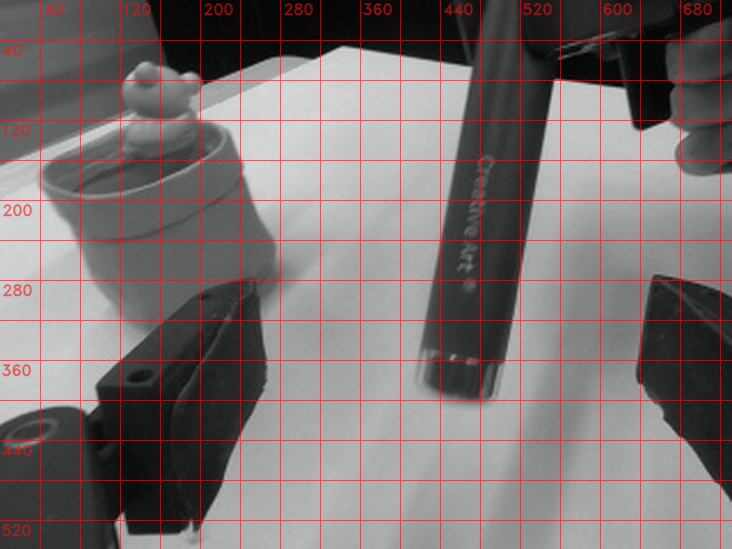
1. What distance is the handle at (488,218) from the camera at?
4.0 in
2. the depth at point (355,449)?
7.3 in
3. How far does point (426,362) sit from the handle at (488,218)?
1.3 in
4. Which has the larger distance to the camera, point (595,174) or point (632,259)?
point (595,174)
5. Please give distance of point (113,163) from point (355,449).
6.6 in
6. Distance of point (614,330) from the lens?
8.8 in
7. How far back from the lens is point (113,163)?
9.1 in
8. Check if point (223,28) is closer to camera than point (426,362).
no
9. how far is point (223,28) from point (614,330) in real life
47.5 in
